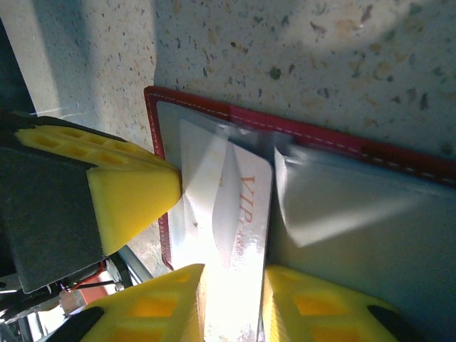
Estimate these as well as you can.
In the gripper's frame of reference, is the pale pink card at (242, 206) up or down from the jaws' axis, and how much, in centimeters? Roughly is fine.
2 cm up

In the gripper's frame of reference, is the card holder at (299, 132) up or down from the jaws' axis, and how much, in centimeters? Roughly is fine.
5 cm up

Robot, how far forward along the gripper's axis is the pale pink card at (242, 206) from your fingertips, in centimeters? Roughly is fine.
Approximately 1 cm

Which way should the end effector shift to line up with the card holder at (299, 132), left or right?
Right

